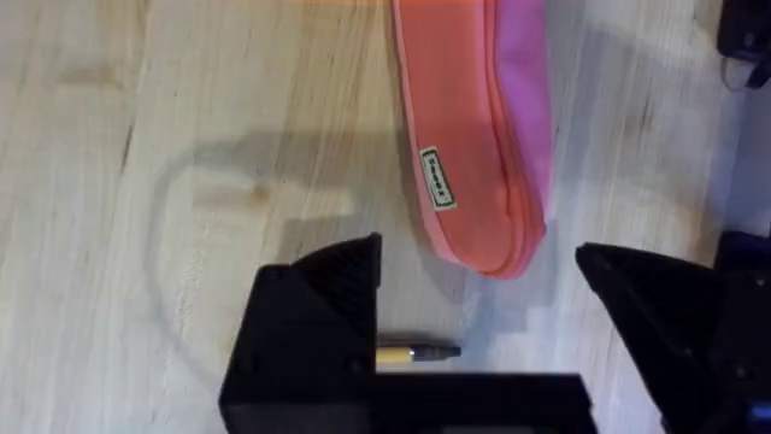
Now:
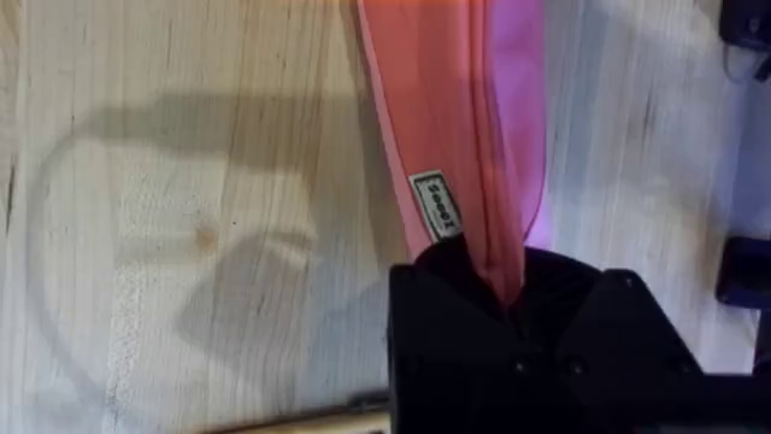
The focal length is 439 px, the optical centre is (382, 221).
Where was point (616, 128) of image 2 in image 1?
[614, 126]
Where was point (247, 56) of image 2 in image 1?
[304, 53]
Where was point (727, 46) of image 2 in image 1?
[725, 58]
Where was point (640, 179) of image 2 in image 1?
[636, 172]
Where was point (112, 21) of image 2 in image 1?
[208, 24]
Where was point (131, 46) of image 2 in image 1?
[220, 43]
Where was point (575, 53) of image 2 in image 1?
[577, 60]
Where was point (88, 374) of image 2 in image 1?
[165, 288]
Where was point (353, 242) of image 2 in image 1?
[377, 205]
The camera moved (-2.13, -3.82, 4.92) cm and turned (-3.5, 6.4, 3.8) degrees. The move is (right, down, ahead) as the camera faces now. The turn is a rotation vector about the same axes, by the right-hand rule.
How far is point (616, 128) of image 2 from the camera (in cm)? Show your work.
Match in image 1: (614, 126)
Lens distortion: small
Corrected for the turn = (614, 126) rotated by (3.5, -6.4, -3.8) degrees = (550, 90)
Parallax in x = 550 − 616 = -66 px
Pixels from centre = 550 − 382 = 168 px
Depth = (focal length × move right − pixels from centre × move ahead) / parallax = (439 × (-2.13) − 168 × 4.92) / (-66) = (-935.07 − 826.56) / (-66) = -1761.63 / (-66) = 26.7 cm
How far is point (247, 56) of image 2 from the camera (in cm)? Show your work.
Match in image 1: (304, 53)
Lens distortion: small
Corrected for the turn = (304, 53) rotated by (3.5, -6.4, -3.8) degrees = (237, 24)
Parallax in y = 24 − 56 = -32 px
Pixels from centre = 24 − 221 = -197 px
Depth = (focal length × move down − pixels from centre × move ahead) / parallax = (439 × (-3.82) − (-197) × 4.92) / (-32) = (-1676.98 − (-969.24)) / (-32) = -707.74 / (-32) = 22.1 cm
